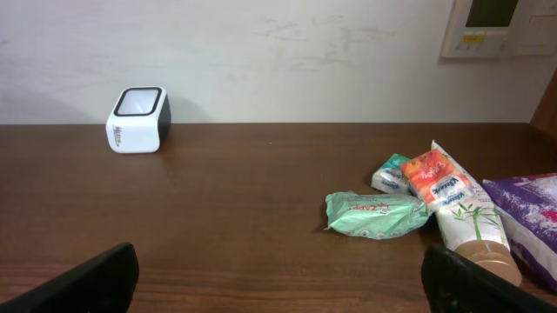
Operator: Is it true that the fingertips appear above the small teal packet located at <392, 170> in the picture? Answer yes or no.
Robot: No
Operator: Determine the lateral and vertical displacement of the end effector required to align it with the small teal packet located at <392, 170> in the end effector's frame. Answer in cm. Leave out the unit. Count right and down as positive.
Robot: 16.6, 11.7
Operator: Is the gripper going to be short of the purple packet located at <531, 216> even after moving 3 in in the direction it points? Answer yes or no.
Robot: Yes
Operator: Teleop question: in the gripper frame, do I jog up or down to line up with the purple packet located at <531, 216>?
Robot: down
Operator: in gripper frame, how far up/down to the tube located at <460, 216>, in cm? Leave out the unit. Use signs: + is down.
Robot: 11.3
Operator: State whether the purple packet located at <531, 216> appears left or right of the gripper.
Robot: right
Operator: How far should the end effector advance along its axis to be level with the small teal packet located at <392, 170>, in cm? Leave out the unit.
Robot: 28.8
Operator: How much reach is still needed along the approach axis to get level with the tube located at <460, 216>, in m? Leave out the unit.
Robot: 0.175
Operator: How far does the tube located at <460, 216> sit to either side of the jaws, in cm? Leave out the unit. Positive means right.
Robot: 19.6
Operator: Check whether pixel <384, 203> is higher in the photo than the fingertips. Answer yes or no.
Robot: Yes
